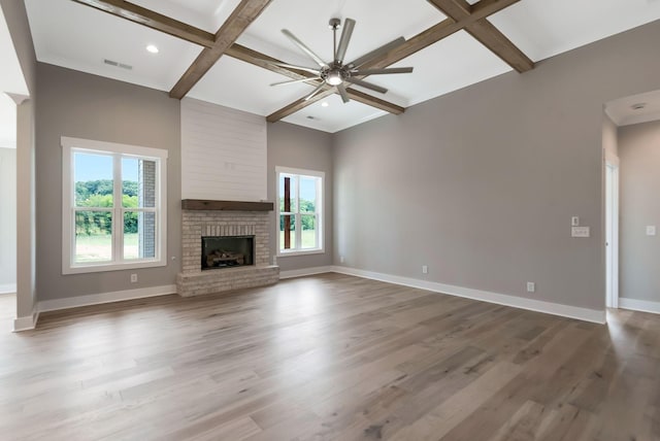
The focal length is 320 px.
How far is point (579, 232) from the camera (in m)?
3.89
